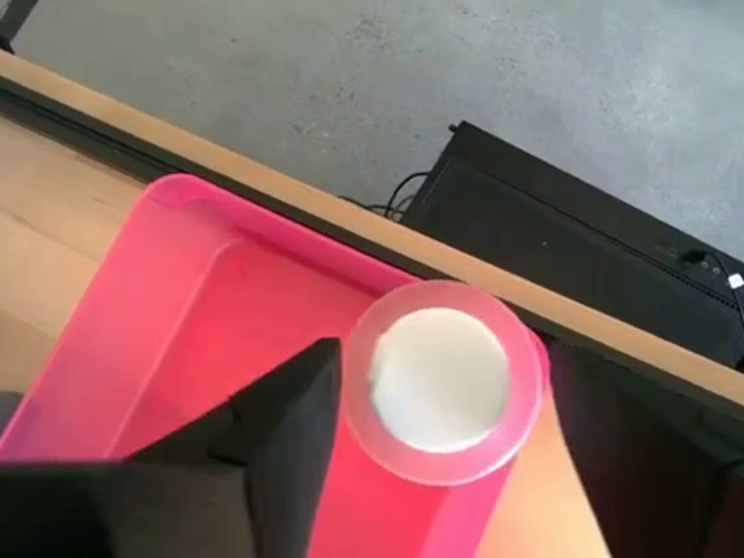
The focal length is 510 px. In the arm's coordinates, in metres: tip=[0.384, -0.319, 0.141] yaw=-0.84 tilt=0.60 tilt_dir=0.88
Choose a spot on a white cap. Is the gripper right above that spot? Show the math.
White cap: at (442, 372)
Going straight down, the gripper lands at: (452, 360)
Gap right in the image ≈ -0.001 m
Gap up in the image ≈ -0.003 m
Image right, in the arm's axes = (cos(yaw), sin(yaw)) = (cos(-0.84), sin(-0.84)) = (0.667, -0.745)
Image up, in the arm's axes = (-sin(yaw), cos(yaw)) = (0.745, 0.667)
Move = gap right · image right + gap up · image up = -0.001 · (0.667, -0.745) + (-0.003) · (0.745, 0.667) = (-0.003, -0.001) m
Goal = tip + move = (0.384, -0.319) + (-0.003, -0.001) = (0.381, -0.320) m
Distance to move = √((-0.003)² + (-0.001)²) = 0.003 m
Lined up (within 0.02 m)? 0.003 < 0.02, so yes
